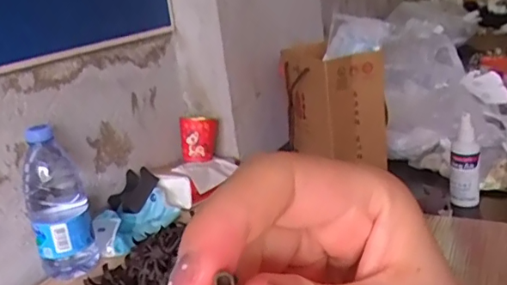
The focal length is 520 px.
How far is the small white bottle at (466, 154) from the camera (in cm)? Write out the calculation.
Endpoints: (465, 113), (464, 207)
Real size ≈ 12.9 cm
Size in pixels = √((465 − 464)² + (207 − 113)²) = 94 px
Depth = focal length × real size / size in pixels = 520 × 12.9 / 94 = 71.4 cm
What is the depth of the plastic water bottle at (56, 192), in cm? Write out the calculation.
Endpoints: (37, 125), (75, 278)
Real size ≈ 19.9 cm
Size in pixels = √((75 − 37)² + (278 − 125)²) = 158 px
Depth = focal length × real size / size in pixels = 520 × 19.9 / 158 = 65.5 cm
